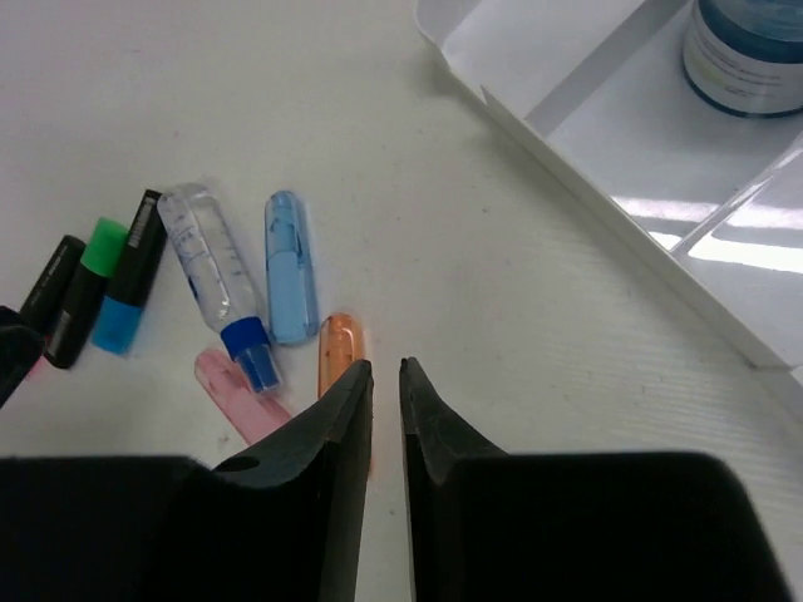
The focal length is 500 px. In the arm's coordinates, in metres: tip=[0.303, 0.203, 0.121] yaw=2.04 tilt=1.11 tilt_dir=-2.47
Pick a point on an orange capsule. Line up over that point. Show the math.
Orange capsule: at (336, 345)
Spot straight below the gripper: (471, 379)
Gap right in the image: about -0.066 m
Gap up in the image: about 0.019 m
Image right, in the arm's axes = (cos(yaw), sin(yaw)) = (cos(2.04), sin(2.04)) = (-0.452, 0.892)
Image up, in the arm's axes = (-sin(yaw), cos(yaw)) = (-0.892, -0.452)
Move = gap right * image right + gap up * image up = -0.066 * (-0.452, 0.892) + 0.019 * (-0.892, -0.452) = (0.013, -0.067) m
New position = tip + move = (0.303, 0.203) + (0.013, -0.067) = (0.316, 0.136) m
Length of the move = sqrt(0.013^2 + (-0.067)^2) = 0.068 m
Lined up before the move (within 0.02 m)? 0.068 >= 0.02, so no
